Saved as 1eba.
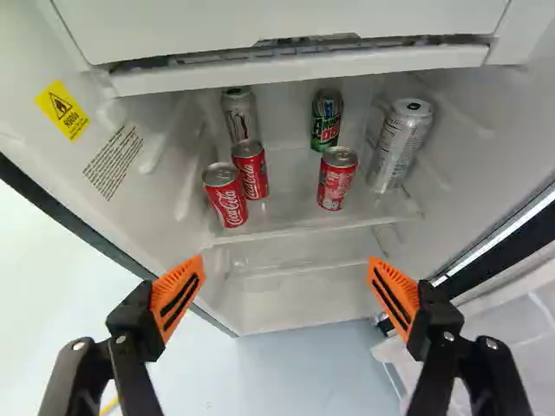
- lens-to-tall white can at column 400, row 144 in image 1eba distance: 13 inches
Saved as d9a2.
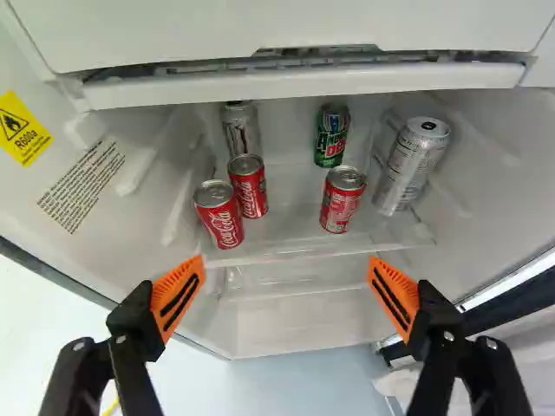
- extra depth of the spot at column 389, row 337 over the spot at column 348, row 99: 5 inches
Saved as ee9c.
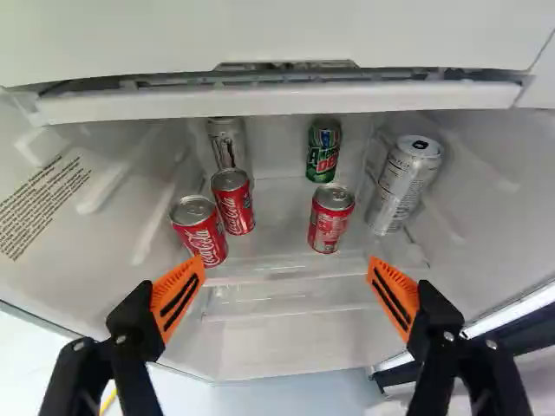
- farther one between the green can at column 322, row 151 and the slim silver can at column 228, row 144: the green can
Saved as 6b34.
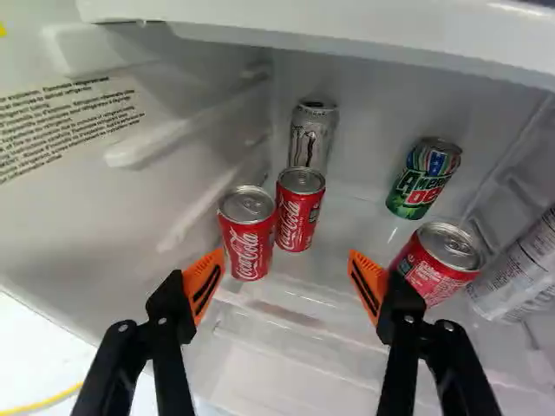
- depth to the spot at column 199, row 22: 3 inches
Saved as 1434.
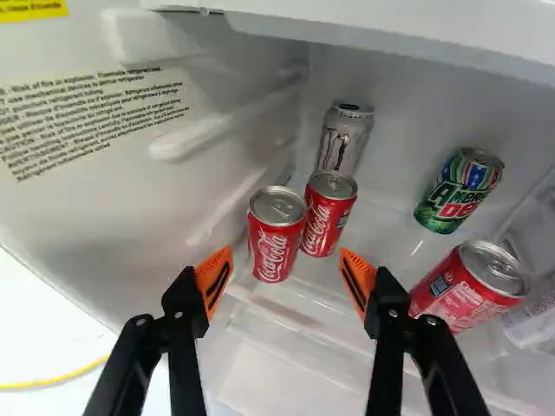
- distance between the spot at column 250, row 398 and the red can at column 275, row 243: 18 inches
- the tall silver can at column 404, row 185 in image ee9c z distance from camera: 11 inches
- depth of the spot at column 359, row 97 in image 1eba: 18 inches
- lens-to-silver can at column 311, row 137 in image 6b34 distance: 11 inches
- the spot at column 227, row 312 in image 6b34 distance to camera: 16 inches
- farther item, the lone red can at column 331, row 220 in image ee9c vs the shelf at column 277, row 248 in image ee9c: the shelf
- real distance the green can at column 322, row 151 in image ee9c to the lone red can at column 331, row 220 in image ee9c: 7 inches
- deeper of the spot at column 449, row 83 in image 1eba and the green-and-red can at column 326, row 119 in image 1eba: the green-and-red can at column 326, row 119 in image 1eba
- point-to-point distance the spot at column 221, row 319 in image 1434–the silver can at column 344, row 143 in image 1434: 13 inches
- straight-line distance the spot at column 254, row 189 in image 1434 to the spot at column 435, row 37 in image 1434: 9 inches
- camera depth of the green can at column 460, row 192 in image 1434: 11 inches
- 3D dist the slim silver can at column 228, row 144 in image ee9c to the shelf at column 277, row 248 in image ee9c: 12 inches
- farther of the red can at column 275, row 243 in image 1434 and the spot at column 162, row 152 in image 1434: the red can at column 275, row 243 in image 1434
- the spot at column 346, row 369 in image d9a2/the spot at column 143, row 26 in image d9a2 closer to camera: the spot at column 143, row 26 in image d9a2
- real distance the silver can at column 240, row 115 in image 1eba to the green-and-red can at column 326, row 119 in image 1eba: 7 inches
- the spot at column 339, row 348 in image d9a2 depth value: 23 inches
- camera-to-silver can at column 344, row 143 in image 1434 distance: 11 inches
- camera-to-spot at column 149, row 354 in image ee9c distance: 4 inches
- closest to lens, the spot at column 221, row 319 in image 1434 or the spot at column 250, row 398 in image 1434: the spot at column 221, row 319 in image 1434
